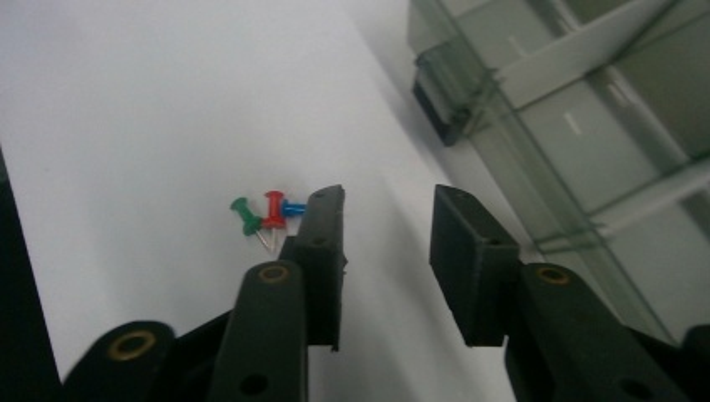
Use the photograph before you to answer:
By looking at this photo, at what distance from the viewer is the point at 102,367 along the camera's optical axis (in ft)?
0.17

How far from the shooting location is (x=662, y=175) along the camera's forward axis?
0.420 feet

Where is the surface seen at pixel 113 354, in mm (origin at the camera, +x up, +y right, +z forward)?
(-23, -36, 54)

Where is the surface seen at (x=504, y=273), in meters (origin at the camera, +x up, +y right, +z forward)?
(-0.014, 0.029, 0.071)

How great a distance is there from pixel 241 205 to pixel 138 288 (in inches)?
1.98

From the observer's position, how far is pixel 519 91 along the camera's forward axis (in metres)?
0.12

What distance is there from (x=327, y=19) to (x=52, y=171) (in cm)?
13.1

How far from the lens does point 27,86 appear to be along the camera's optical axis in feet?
0.52

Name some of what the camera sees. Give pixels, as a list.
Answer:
- clear compartment box (588, 126)

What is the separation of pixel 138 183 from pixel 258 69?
0.221 ft

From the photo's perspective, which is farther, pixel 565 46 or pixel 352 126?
pixel 352 126

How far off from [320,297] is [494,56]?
0.399 feet

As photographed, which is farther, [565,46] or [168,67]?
[168,67]

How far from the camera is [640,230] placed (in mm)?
125

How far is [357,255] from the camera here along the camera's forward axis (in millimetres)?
132

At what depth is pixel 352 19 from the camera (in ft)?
0.51

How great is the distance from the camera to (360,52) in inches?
5.92

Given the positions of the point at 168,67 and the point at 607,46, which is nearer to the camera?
the point at 607,46
